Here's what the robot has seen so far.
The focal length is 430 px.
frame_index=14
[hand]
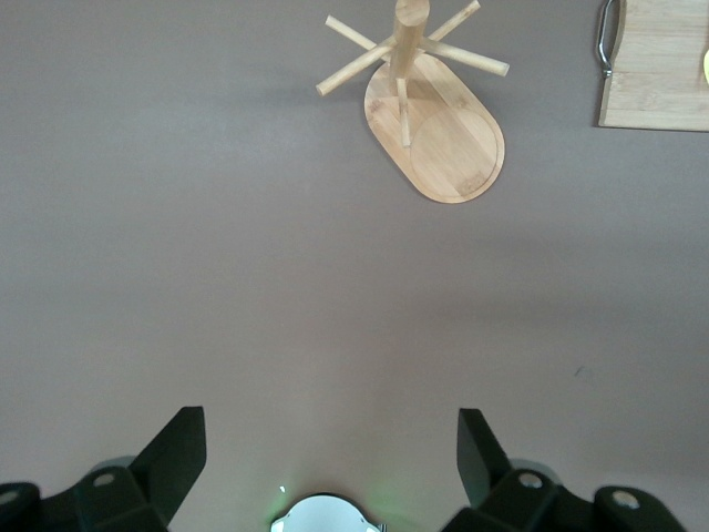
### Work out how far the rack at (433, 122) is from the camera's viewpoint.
It's 0.581 meters away.

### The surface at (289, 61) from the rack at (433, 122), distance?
I get 0.213 meters.

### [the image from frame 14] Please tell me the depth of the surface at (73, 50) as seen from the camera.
It's about 0.592 meters away.

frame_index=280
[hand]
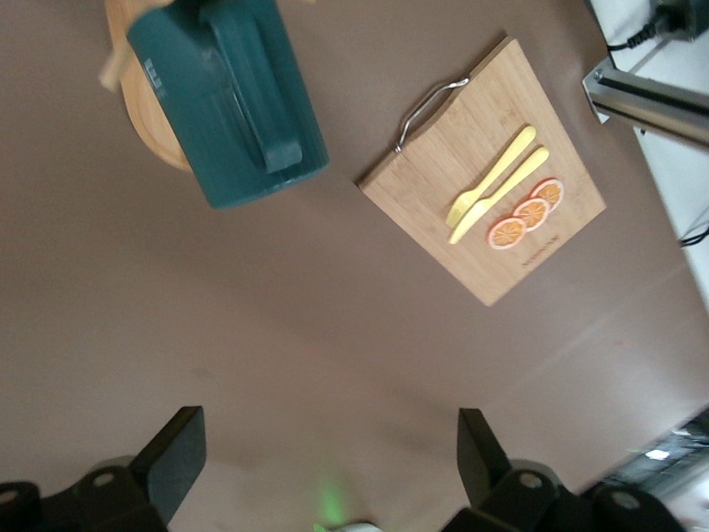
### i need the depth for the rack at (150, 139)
The camera is 0.428 meters from the rack at (150, 139).

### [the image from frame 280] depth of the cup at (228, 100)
Maybe 0.199 meters.

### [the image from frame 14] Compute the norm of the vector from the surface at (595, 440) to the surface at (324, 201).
Approximately 0.570 meters.

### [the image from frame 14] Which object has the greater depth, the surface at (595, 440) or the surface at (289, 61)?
The surface at (595, 440) is further away.

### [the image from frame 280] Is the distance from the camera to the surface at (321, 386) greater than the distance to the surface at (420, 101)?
yes

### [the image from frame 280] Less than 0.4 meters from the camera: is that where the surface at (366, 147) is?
no

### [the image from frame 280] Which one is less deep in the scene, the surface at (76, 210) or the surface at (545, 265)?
The surface at (76, 210) is nearer.

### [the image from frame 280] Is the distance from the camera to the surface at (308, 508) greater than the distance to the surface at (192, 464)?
yes

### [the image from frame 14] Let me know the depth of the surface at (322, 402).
Roughly 0.689 meters from the viewpoint.

